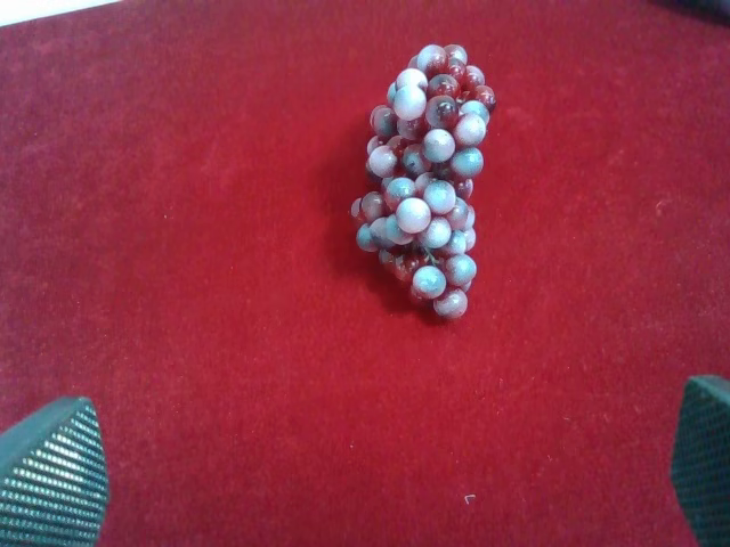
Measured left/right from the fingertips, the grapes seen at x=429, y=170 sits 1.4 inches to the right.
Along where the gripper points, the separation between its tips and the grapes seen at x=429, y=170 is 11.2 inches.
